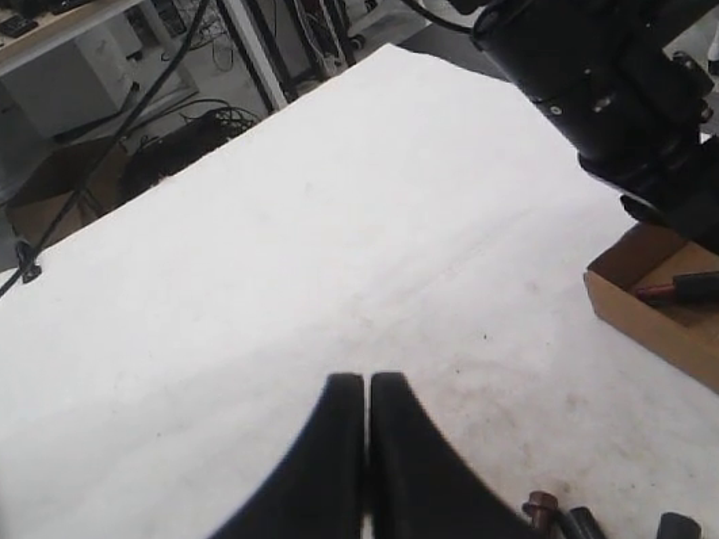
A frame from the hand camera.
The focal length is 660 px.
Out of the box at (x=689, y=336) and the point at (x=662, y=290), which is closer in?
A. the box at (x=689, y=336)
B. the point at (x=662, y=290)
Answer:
A
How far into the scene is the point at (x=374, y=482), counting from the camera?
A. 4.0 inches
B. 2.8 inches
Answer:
A
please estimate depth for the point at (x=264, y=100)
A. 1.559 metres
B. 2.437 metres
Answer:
B
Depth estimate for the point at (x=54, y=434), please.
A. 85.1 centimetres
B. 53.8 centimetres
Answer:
B
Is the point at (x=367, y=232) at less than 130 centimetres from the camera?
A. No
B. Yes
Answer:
B
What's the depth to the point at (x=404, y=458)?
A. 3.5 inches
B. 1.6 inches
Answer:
A
